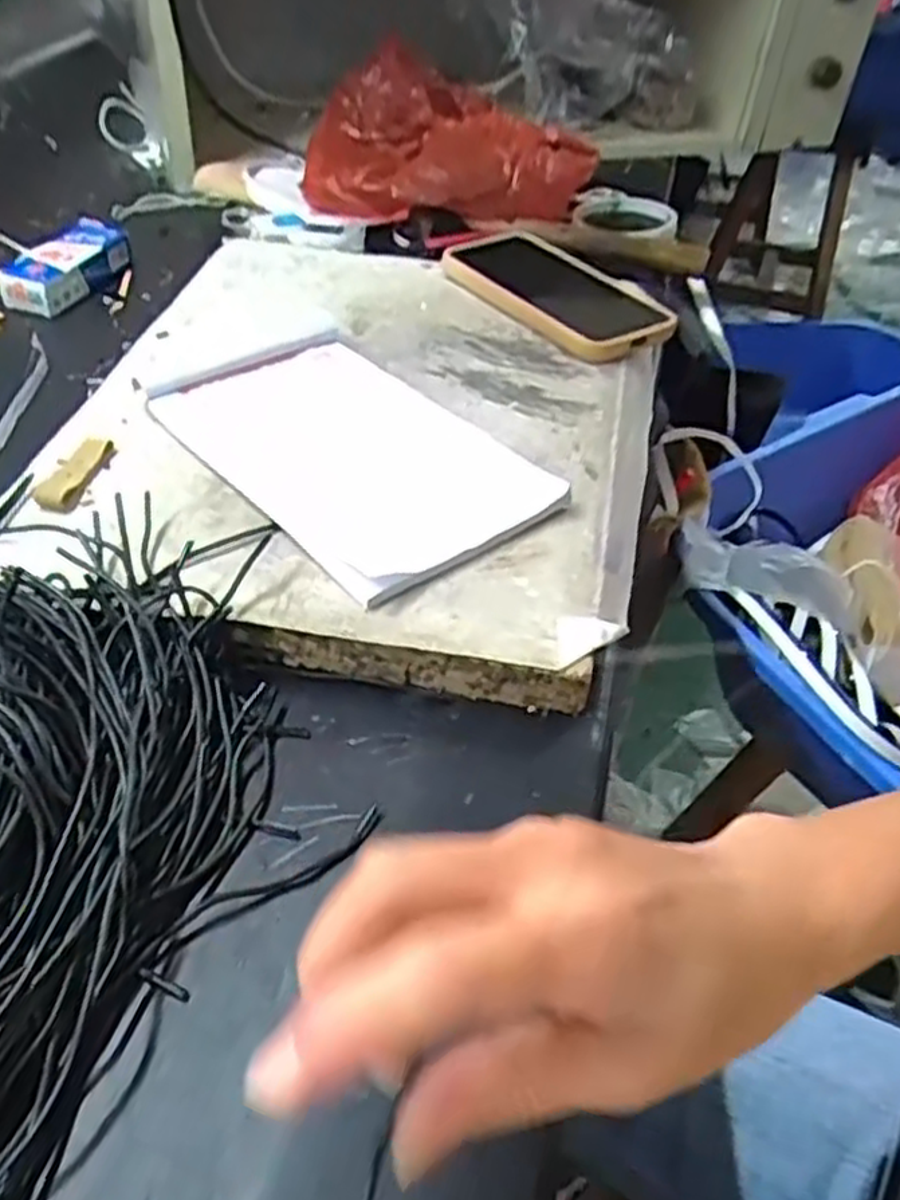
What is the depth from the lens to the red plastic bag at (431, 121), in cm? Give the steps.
Opposite edges: (305, 153), (598, 153)
Real span parallel to the image plane ≈ 25.4 cm
Apparent span = 598 - 305 = 293 px
Focal length ≈ 910 px
Depth = focal length × real span / apparent span = 910 × 25.4 / 293 = 78.9 cm
